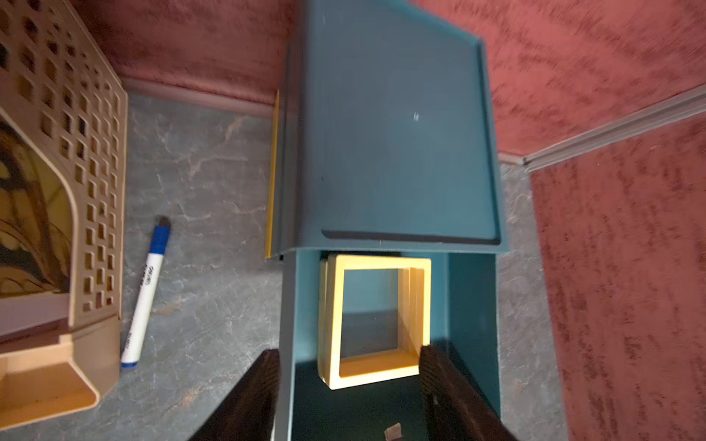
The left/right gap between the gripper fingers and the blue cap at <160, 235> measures 22 cm left.
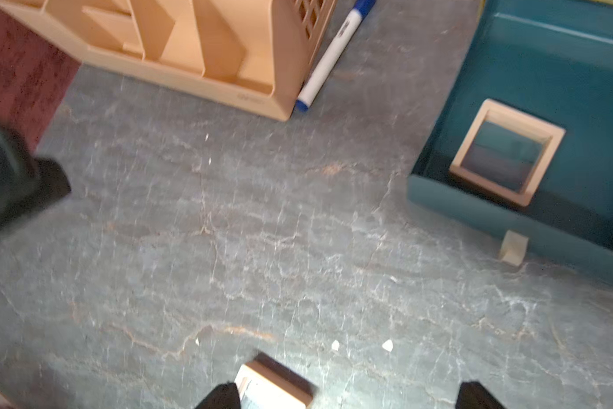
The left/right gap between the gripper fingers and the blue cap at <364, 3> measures 2 cm right.
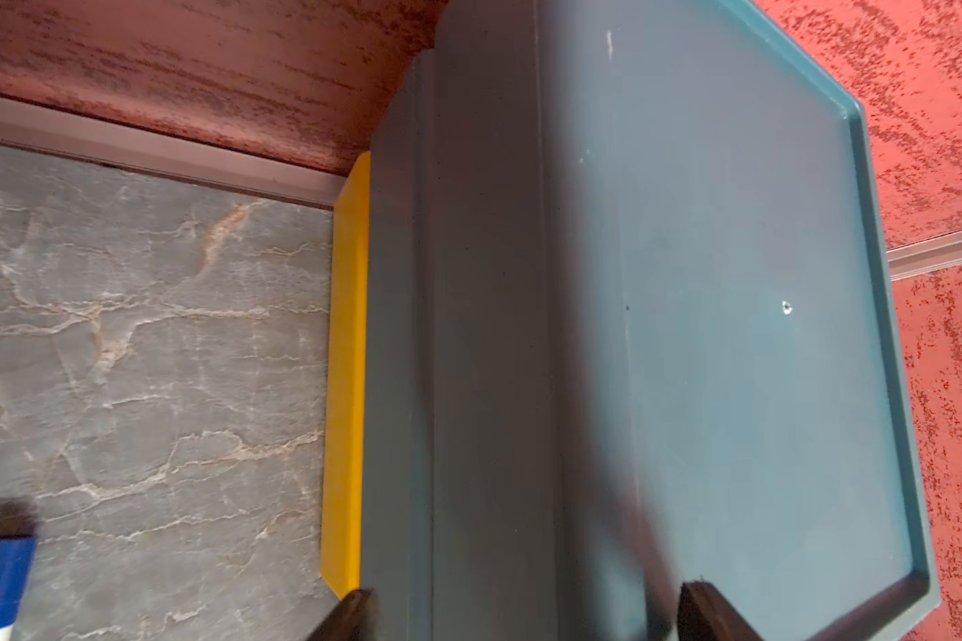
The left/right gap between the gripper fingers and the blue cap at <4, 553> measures 21 cm left.
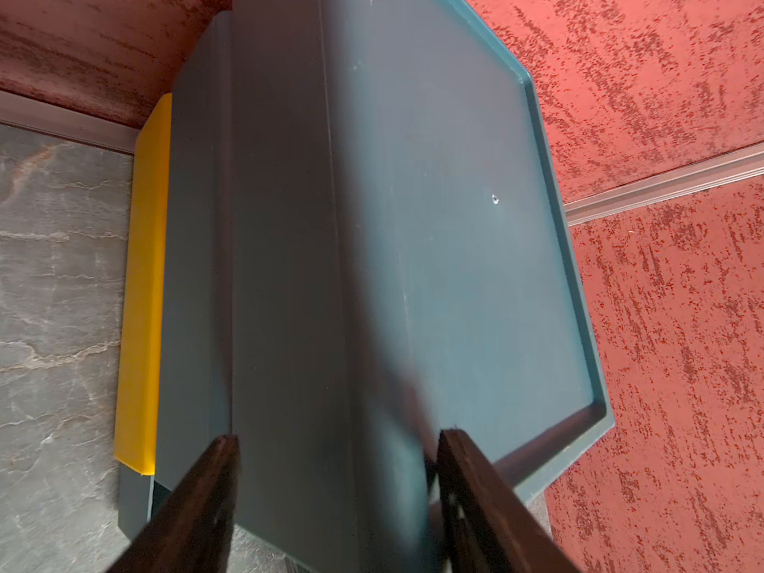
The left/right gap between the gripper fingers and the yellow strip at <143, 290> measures 11 cm left.
